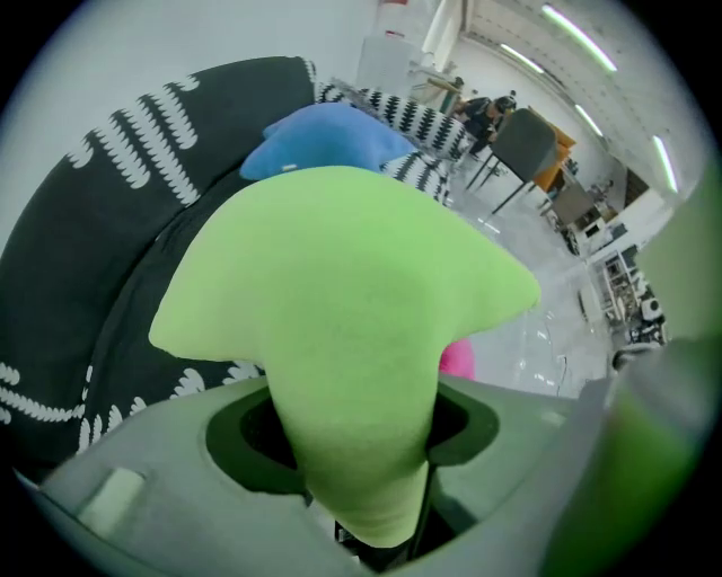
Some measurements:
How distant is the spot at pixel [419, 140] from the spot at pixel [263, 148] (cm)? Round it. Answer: approx. 55 cm
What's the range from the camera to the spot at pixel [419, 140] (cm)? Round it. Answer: approx. 50 cm
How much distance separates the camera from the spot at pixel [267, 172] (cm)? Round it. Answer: approx. 25 cm
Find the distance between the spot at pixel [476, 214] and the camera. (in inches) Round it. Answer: approx. 45 in
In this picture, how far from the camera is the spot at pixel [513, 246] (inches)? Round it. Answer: approx. 44 in
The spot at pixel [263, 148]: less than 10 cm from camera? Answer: no
